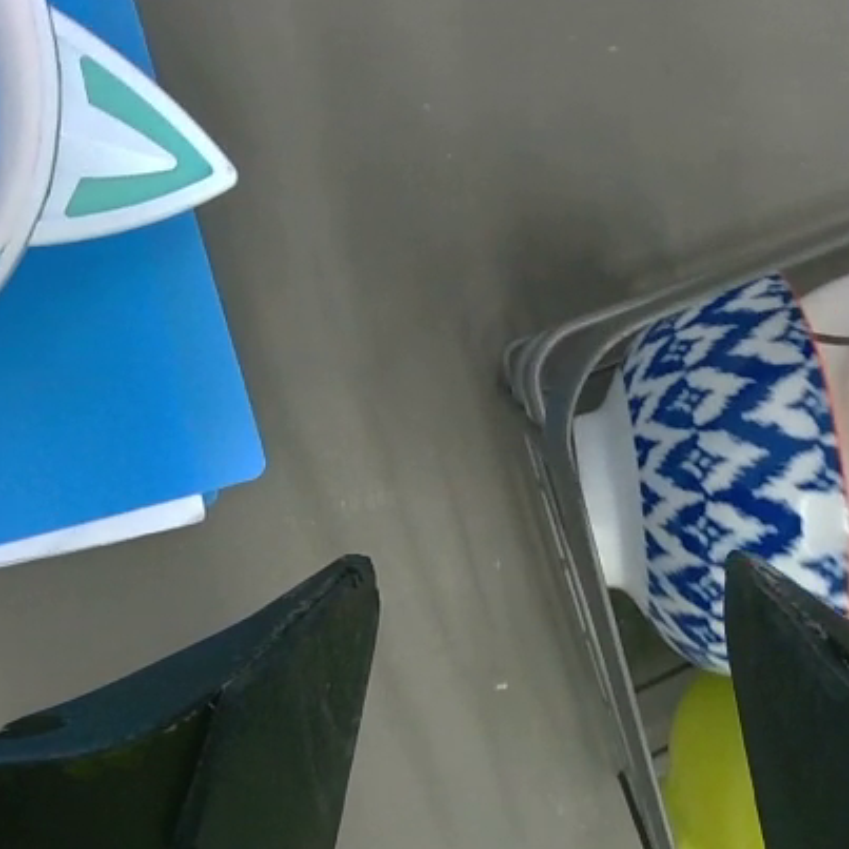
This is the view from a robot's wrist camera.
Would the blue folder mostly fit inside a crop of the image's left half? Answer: Yes
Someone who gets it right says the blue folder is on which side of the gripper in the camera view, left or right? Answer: Left
